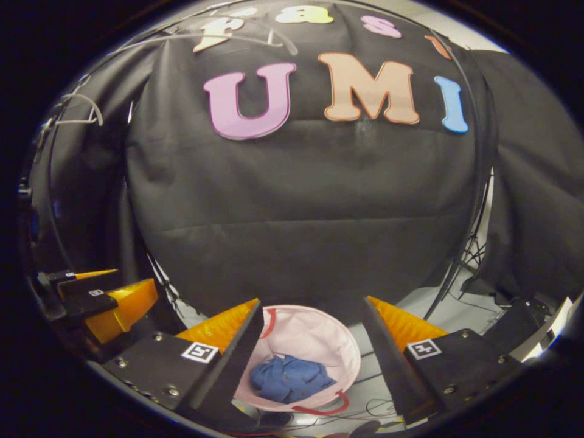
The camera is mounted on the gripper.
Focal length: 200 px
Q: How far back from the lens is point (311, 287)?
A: The camera is 0.655 meters from point (311, 287).
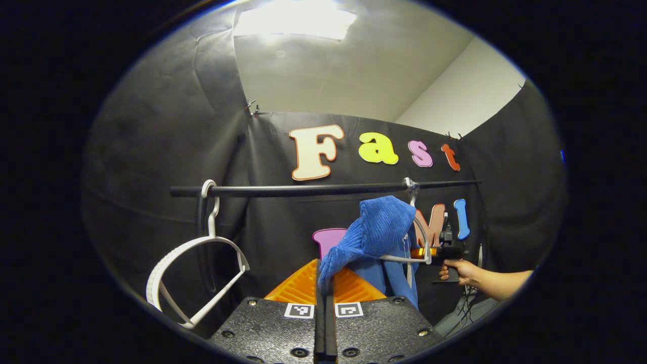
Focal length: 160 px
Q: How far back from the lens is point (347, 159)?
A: The camera is 0.715 meters from point (347, 159).
